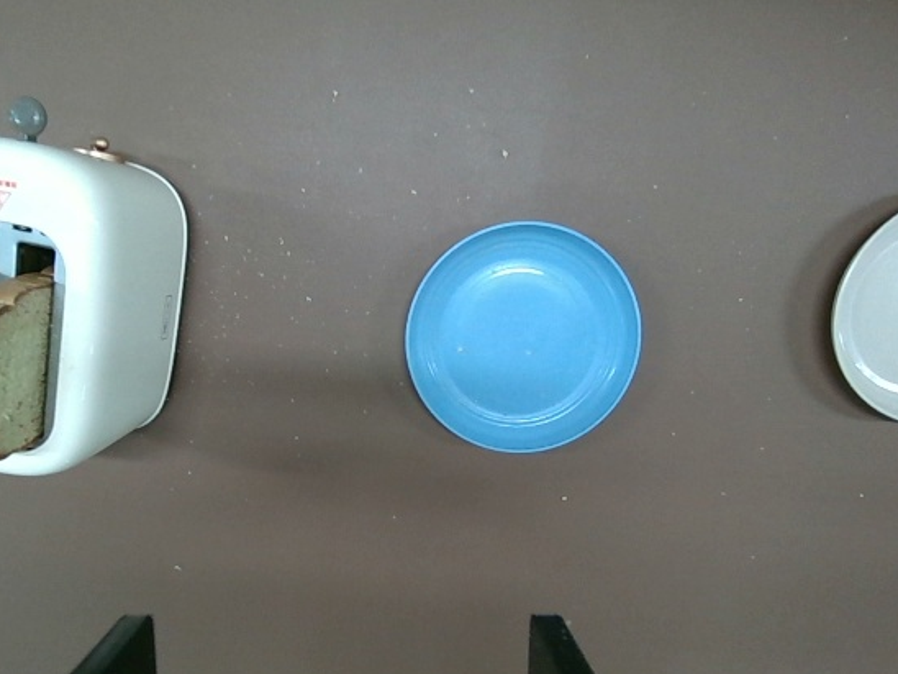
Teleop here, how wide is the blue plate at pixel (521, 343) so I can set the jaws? 0.197m
